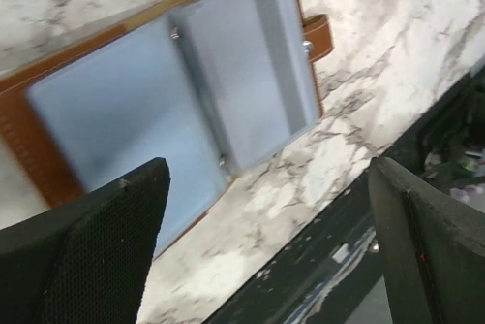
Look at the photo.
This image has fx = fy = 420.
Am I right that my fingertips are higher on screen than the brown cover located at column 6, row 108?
No.

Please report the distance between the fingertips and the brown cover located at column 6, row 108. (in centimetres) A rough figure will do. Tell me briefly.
About 9 centimeters from the brown cover.

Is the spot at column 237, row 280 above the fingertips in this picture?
No.

